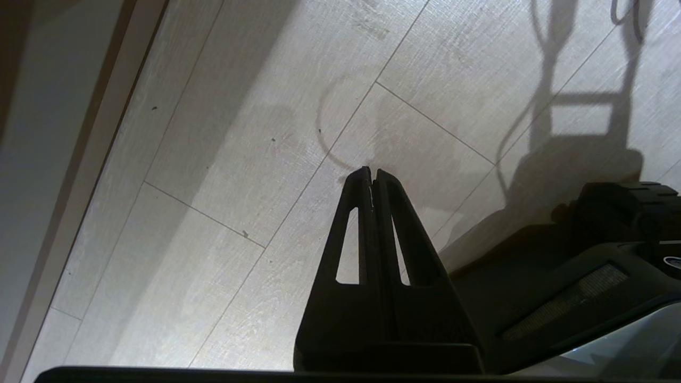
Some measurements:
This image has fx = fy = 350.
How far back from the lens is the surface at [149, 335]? 59.8 centimeters
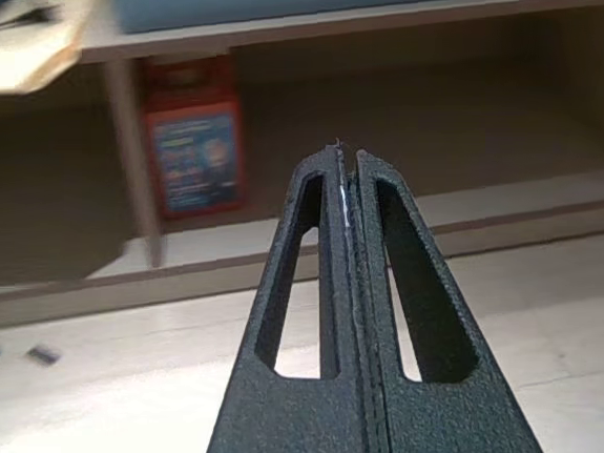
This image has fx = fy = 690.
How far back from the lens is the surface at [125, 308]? 100.5 centimeters
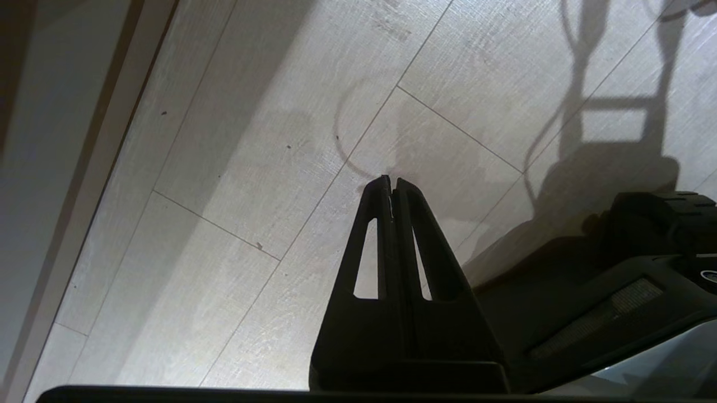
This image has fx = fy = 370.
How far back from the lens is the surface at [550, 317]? 33.5 centimeters
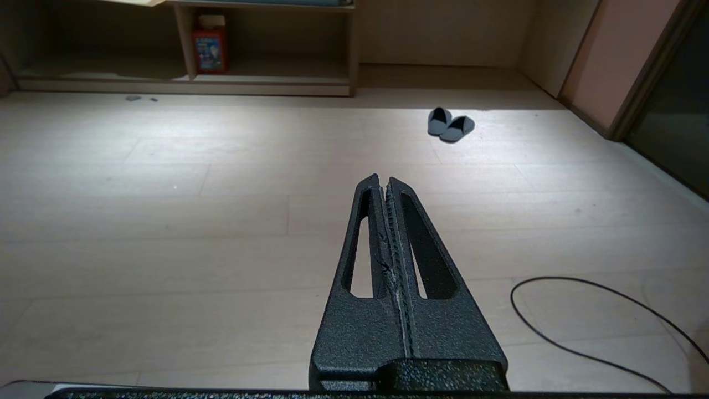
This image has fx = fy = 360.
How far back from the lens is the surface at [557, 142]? 162.6 centimeters
